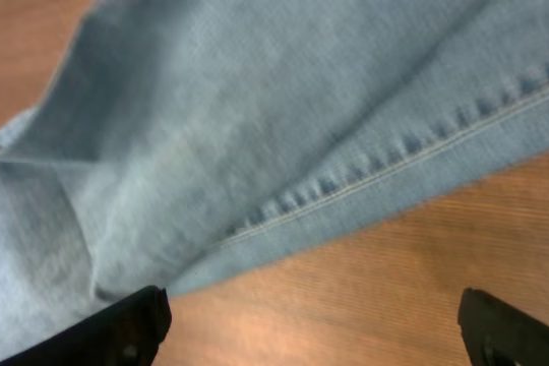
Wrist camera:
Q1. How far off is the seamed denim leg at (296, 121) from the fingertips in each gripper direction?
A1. 9 millimetres to the left, 31 millimetres up, 88 millimetres forward.

